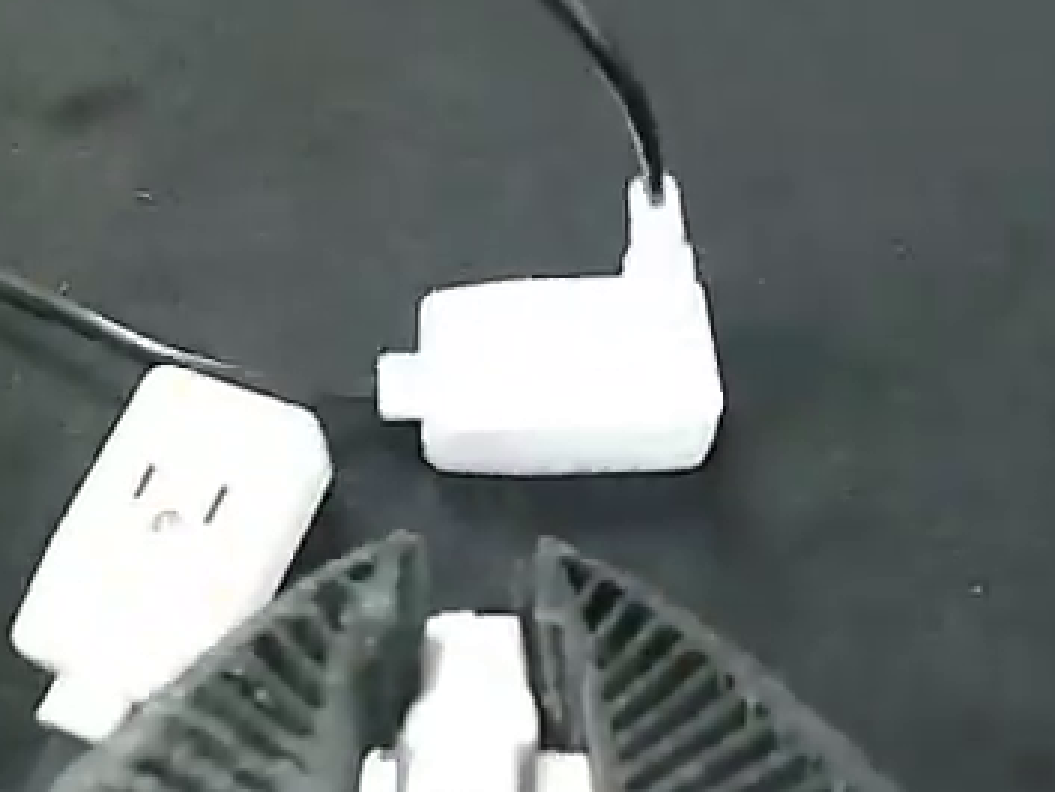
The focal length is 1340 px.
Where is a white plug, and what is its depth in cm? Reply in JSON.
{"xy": [183, 524], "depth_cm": 20.0}
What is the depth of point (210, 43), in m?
0.273
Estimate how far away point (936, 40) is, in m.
0.284
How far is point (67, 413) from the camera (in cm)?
22.8
